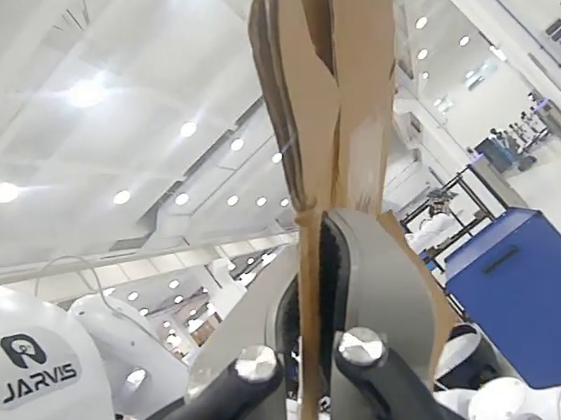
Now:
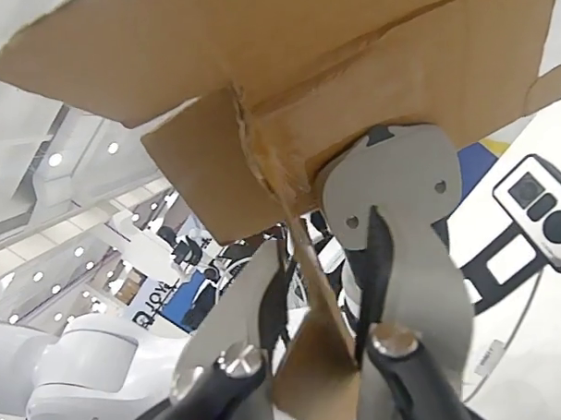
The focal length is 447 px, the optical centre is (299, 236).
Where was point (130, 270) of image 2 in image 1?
[212, 313]
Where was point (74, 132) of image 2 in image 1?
[204, 179]
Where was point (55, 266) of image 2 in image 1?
[150, 291]
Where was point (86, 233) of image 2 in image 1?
[186, 269]
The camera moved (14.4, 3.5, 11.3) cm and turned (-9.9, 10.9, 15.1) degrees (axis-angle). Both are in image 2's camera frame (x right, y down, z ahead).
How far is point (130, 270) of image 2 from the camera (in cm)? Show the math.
Same point in image 1: (212, 313)
Lens distortion: small
Without the rotation = (212, 313) rotated by (9.9, -10.9, -15.1) degrees = (137, 270)
Parallax in x = 137 - 130 = 7 px, too small to triangulate
Depth by eye ≈ 621.9 cm
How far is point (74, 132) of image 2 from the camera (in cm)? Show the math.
Same point in image 1: (204, 179)
Lens distortion: too large to triangulate
Depth by eye ≈ 591.0 cm
